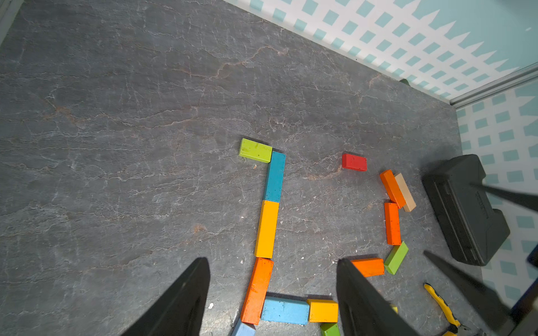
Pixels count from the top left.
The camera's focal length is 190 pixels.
Lining the jaws up with the light blue body block @ <286, 310> requires a translation of 2.6cm to the right and 26.2cm down.
In the left-right direction, the red block @ <354, 162> is displaced from the claw by 19.1cm to the right.
The camera is separated from the red block @ <354, 162> by 43.3cm.
